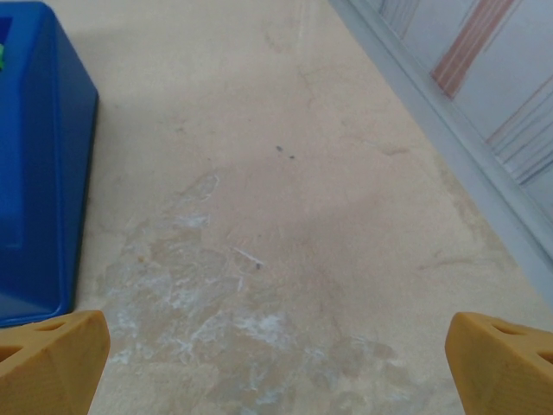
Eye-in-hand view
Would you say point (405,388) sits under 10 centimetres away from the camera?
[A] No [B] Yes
[A]

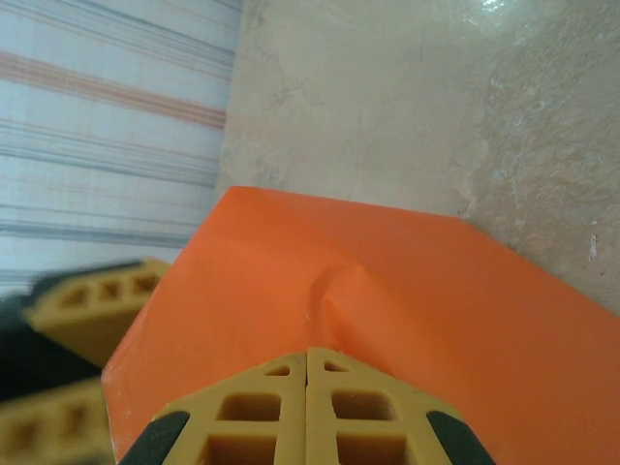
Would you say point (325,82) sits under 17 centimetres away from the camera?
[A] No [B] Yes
[A]

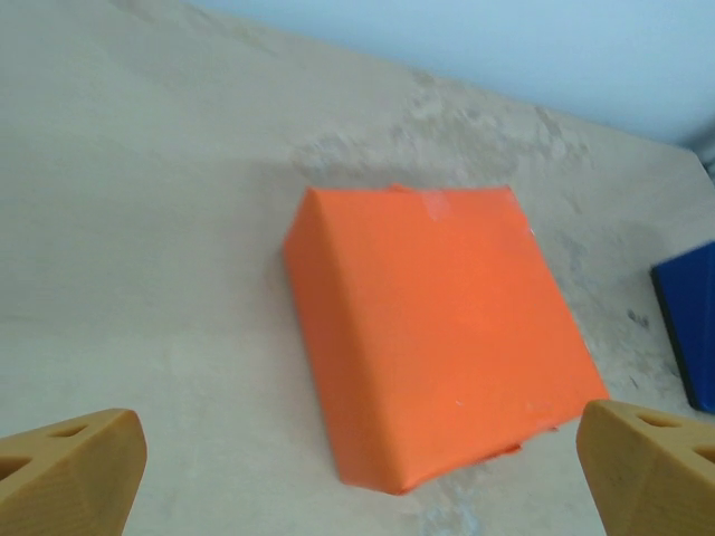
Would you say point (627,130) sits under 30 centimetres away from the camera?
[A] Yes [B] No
[B]

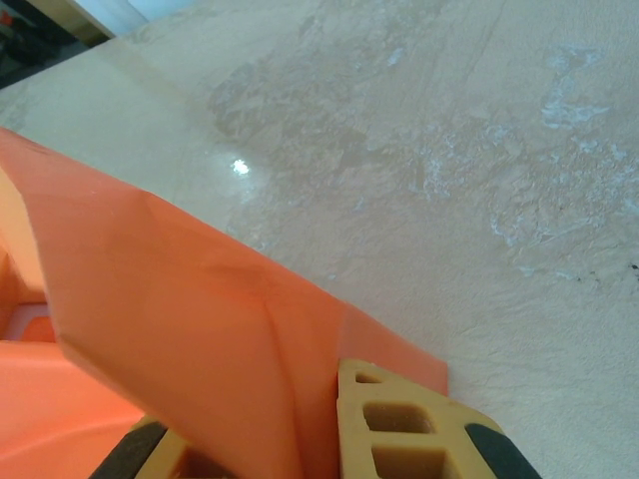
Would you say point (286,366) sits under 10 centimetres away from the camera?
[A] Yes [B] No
[A]

